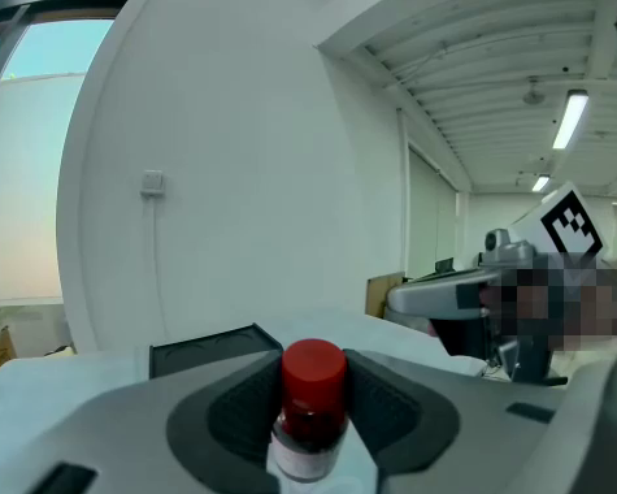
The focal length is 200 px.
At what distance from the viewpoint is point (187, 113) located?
645 millimetres

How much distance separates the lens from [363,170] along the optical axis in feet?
4.41

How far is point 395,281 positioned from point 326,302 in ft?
2.70

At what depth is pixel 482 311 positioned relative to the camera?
11.0 centimetres

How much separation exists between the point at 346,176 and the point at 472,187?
4.81 m

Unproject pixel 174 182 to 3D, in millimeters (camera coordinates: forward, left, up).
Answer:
(652, 508, 249)

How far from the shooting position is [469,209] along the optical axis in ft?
13.02

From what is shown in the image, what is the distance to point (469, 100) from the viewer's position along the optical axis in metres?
1.52

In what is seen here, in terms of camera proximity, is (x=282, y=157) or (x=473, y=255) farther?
(x=473, y=255)

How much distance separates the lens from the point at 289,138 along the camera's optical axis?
953 millimetres

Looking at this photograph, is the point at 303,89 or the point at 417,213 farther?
the point at 417,213

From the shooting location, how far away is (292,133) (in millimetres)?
963

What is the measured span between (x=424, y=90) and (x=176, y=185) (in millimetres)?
2420

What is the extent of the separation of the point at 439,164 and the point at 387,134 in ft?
6.27

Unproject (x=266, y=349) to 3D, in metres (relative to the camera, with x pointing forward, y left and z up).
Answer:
(0.363, 0.085, -0.206)

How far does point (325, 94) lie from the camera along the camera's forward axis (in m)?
1.09

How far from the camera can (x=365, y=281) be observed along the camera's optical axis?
1.43 meters

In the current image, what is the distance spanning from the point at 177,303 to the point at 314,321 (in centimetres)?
53.9

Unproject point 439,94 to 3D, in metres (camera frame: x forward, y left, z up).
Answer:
(1.583, -1.400, 1.679)

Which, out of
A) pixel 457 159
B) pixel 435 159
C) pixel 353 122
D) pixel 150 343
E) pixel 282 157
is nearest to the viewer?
pixel 150 343

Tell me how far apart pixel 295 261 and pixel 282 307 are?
24.6cm

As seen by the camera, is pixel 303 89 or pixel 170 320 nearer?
pixel 170 320

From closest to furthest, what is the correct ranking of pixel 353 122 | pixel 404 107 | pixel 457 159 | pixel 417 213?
pixel 353 122, pixel 404 107, pixel 417 213, pixel 457 159
